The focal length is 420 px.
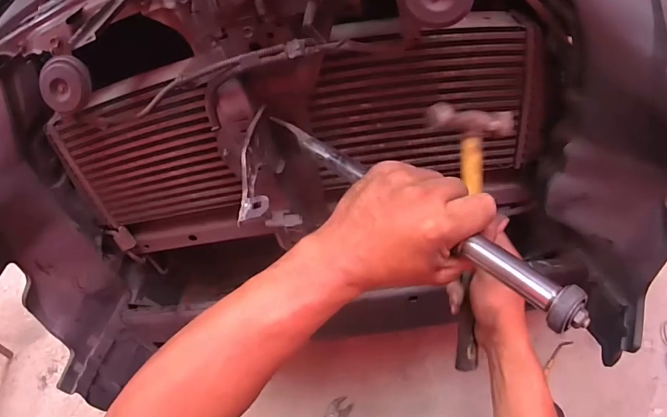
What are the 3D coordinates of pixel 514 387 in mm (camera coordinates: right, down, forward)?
(183, 176, 369)

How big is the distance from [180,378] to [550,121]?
0.50 m

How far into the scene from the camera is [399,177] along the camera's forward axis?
285 millimetres

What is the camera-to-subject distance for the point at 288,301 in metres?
0.29

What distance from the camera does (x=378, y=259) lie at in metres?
0.28

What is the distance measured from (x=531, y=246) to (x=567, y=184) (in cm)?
19.0

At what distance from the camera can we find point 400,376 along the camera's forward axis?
1083 mm

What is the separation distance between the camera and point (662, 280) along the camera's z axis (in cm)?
109.5

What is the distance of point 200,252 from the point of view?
0.84 m

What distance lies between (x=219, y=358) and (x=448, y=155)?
385mm

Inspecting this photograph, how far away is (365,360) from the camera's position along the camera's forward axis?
1149mm

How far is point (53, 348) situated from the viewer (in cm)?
136.8

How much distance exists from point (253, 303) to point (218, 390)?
0.225ft

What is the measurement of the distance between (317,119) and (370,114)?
2.42 inches

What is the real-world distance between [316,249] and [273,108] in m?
0.20

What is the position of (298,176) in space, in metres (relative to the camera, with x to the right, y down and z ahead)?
(-0.043, -0.040, 0.519)

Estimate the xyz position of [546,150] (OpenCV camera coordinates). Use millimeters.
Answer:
(277, -83, 502)

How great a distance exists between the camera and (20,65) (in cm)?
40.2
